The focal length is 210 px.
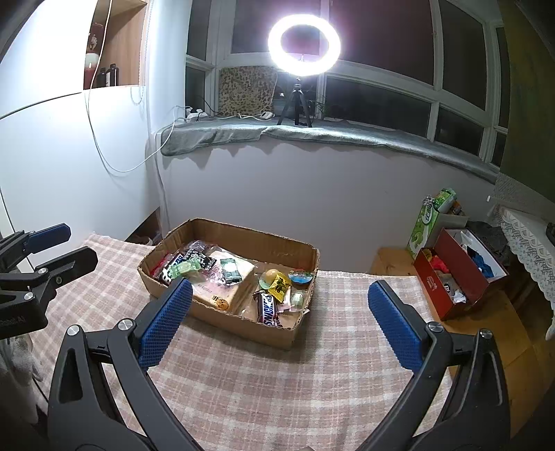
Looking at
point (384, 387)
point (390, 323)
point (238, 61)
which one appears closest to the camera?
point (390, 323)

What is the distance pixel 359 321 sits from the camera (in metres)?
0.288

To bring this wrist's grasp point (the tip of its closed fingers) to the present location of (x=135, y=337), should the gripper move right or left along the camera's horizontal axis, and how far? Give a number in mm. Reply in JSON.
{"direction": "left", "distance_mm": 54}

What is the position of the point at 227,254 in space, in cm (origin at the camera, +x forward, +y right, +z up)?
(35.3, -8.6, -5.9)

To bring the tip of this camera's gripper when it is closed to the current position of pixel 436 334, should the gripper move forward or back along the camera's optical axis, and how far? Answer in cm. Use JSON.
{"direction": "back", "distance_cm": 7.3}

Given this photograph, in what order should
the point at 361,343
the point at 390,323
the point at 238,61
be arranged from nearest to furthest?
the point at 390,323 → the point at 361,343 → the point at 238,61

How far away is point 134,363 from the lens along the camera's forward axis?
0.044m

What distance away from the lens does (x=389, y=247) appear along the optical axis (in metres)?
0.848

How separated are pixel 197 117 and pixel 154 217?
1.680ft

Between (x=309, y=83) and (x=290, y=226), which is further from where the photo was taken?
(x=309, y=83)

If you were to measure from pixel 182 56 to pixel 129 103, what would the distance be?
0.437 metres

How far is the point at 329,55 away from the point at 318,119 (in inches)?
25.91

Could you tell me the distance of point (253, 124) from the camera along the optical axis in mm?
756

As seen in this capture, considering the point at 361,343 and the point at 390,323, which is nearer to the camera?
the point at 390,323

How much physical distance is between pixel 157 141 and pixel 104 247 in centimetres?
47.7

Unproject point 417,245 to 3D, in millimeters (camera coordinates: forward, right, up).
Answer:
(754, 581, -110)

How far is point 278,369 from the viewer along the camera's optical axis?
0.737ft

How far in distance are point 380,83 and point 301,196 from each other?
3.559 ft

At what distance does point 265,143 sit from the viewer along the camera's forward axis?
68.5cm

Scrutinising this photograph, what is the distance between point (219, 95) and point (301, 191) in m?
0.953

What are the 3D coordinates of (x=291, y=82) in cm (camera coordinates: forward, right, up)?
(113.3, 7.9, 84.9)

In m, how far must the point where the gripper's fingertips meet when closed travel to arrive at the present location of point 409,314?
0.079

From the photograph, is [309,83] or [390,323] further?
[309,83]

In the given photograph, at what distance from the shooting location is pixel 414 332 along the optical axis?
0.061 meters

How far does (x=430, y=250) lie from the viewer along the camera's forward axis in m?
0.683

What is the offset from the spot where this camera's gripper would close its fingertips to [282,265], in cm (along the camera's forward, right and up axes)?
(25.5, 0.7, -4.6)

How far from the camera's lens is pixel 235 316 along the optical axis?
0.225m
